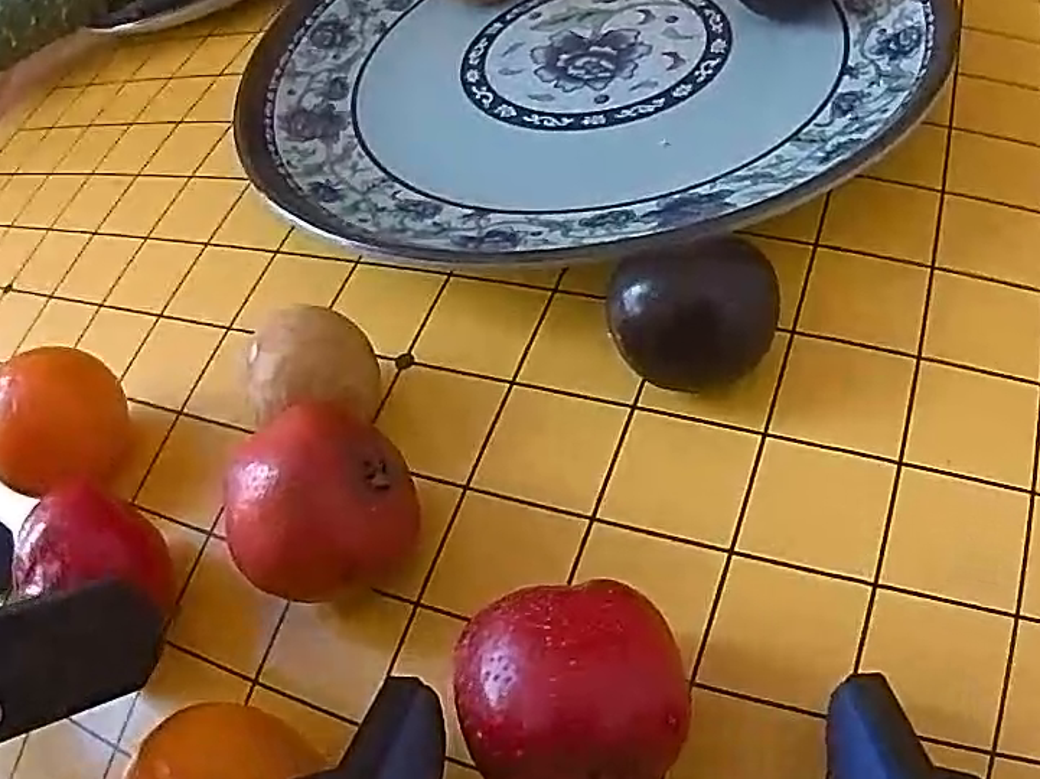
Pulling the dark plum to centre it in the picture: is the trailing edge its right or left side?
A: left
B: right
B: right

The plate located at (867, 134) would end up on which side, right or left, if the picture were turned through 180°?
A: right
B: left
B: left

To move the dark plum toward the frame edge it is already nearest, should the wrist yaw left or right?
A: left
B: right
A: left

